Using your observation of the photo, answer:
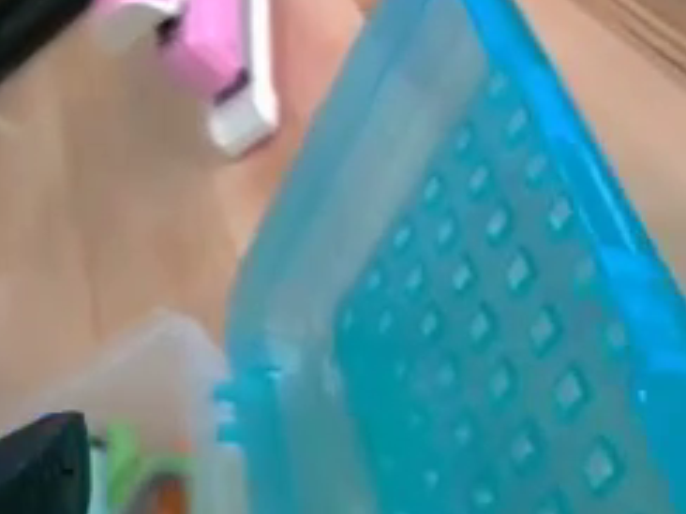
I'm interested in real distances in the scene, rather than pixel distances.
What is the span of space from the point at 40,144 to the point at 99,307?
0.14 meters

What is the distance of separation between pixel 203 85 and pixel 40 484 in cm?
28.9

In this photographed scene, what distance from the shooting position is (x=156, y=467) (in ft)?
0.89

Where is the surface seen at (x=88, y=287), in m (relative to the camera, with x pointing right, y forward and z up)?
(-0.105, 0.381, -0.013)

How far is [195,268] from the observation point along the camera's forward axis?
348 millimetres

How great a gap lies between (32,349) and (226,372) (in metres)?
0.15

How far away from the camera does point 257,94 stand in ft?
1.20

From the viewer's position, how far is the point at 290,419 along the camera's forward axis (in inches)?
9.85

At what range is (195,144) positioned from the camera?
1.296 feet

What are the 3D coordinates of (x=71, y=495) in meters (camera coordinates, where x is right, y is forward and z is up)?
(-0.030, 0.101, -0.026)

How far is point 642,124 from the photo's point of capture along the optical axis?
26.9 centimetres

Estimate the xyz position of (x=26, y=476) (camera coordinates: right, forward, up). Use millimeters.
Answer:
(-31, 89, -22)

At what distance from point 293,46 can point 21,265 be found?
0.524ft

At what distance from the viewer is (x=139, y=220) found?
38.6cm

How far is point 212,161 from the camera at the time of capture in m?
0.38

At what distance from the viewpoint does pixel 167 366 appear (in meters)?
0.28
